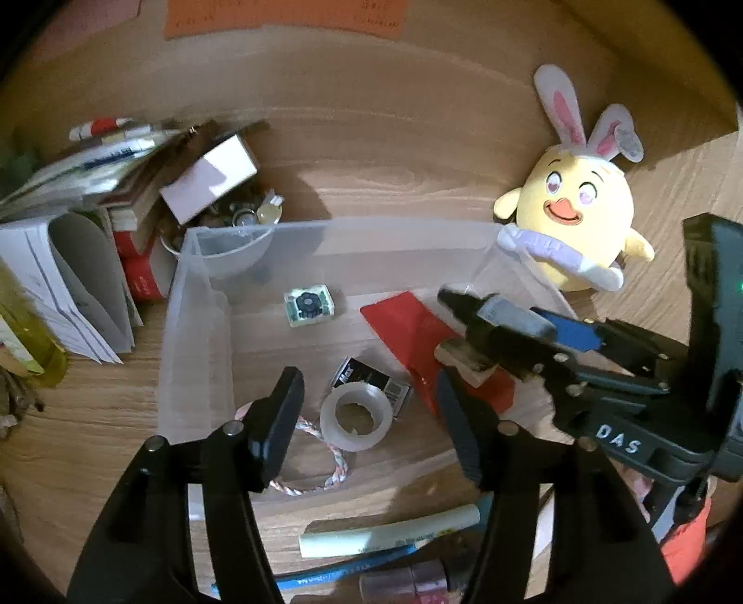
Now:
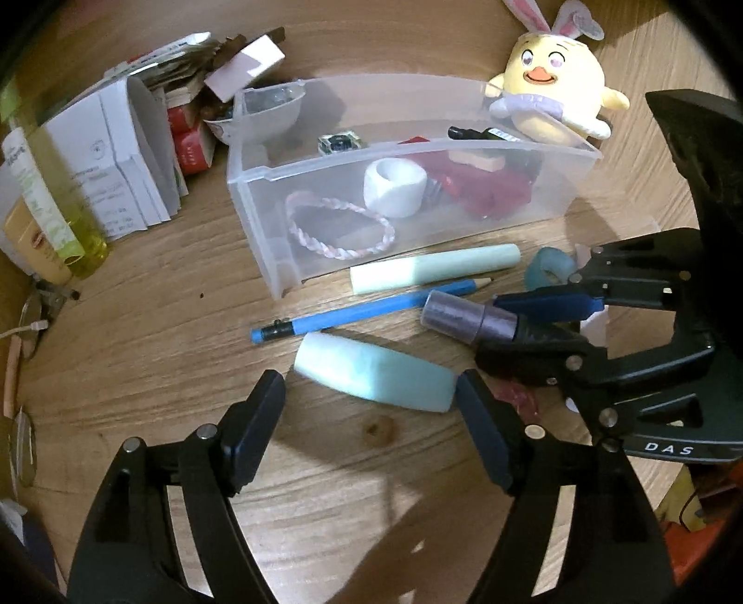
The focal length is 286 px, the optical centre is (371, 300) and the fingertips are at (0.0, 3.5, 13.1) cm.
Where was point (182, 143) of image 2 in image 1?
[133, 271]
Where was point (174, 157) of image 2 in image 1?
[125, 286]
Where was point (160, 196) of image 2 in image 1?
[105, 340]
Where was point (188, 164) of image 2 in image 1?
[142, 292]
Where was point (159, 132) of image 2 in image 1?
[101, 265]
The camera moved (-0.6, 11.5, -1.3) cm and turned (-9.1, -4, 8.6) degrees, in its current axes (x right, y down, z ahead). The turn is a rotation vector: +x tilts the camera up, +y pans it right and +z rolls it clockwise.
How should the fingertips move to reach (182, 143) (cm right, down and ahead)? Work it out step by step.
Same point in image 1: (133, 271)
Lens distortion: too large to triangulate
Estimated depth ~ 18.4 cm
Right of the camera ~ -16.7 cm
Down from the camera ~ -13.9 cm
Offset = (right, down, depth) - fingertips = (-16.7, -13.9, 18.4) - (0.0, 3.5, 13.1) = (-16.7, -17.4, 5.3) cm
If I closed now, would that point be between the fingertips? no
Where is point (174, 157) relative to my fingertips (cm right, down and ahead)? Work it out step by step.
Same point in image 1: (125, 286)
Lens distortion: too large to triangulate
Estimated depth ~ 18.2 cm
Right of the camera ~ -17.1 cm
Down from the camera ~ -12.4 cm
Offset = (right, down, depth) - fingertips = (-17.1, -12.4, 18.2) - (0.0, 3.5, 13.1) = (-17.1, -15.9, 5.1) cm
If I closed now, would that point be between the fingertips? no
